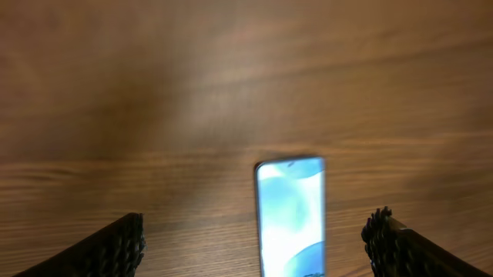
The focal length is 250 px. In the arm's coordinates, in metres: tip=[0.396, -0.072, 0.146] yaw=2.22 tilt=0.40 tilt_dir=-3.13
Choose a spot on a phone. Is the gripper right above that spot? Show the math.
Phone: at (290, 178)
Where the gripper would land: (207, 151)
Gap right in the image ≈ 0.085 m
Gap up in the image ≈ -0.029 m
Image right, in the arm's axes = (cos(yaw), sin(yaw)) = (cos(2.22), sin(2.22)) = (-0.605, 0.797)
Image up, in the arm's axes = (-sin(yaw), cos(yaw)) = (-0.797, -0.605)
Move = gap right · image right + gap up · image up = 0.085 · (-0.605, 0.797) + (-0.029) · (-0.797, -0.605) = (-0.028, 0.085) m
New position = tip + move = (0.396, -0.072) + (-0.028, 0.085) = (0.368, 0.013) m
Length of the move = √((-0.028)² + 0.085²) = 0.089 m
Lined up (within 0.02 m)? 0.089 ≥ 0.02, so no
